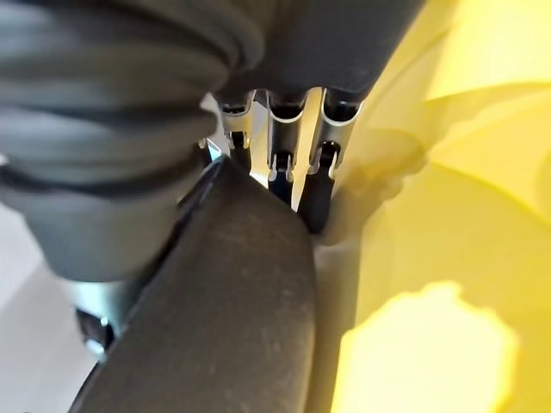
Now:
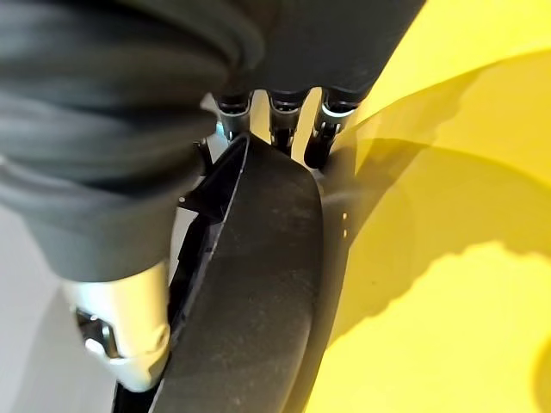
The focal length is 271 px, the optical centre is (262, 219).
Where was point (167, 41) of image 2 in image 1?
on the gripper
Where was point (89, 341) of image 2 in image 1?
on the gripper
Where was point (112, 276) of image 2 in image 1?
on the gripper
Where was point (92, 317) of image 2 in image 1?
on the gripper
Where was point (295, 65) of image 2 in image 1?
on the gripper
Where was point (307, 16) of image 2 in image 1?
on the gripper
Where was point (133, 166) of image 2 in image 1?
on the gripper
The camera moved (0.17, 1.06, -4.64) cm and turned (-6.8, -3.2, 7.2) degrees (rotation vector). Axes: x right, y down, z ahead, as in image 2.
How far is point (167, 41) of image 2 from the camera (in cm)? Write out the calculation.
Same point in image 1: it moves with the camera, so can't triangulate
Estimated depth ≈ 4.5 cm
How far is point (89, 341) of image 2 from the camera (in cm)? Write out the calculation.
Same point in image 1: it moves with the camera, so can't triangulate
Estimated depth ≈ 7.1 cm
